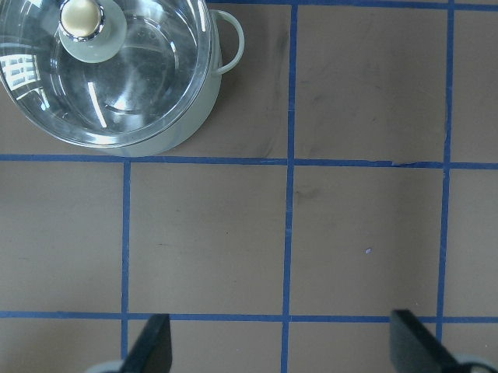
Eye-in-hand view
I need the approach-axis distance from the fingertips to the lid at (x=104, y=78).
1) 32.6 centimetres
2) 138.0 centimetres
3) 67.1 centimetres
1) 32.6 centimetres
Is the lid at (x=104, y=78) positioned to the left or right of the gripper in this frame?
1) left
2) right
1) left
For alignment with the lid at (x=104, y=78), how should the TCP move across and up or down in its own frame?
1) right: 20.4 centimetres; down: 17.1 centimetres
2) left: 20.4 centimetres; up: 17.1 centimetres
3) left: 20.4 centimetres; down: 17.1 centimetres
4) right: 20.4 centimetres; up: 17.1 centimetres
2) left: 20.4 centimetres; up: 17.1 centimetres
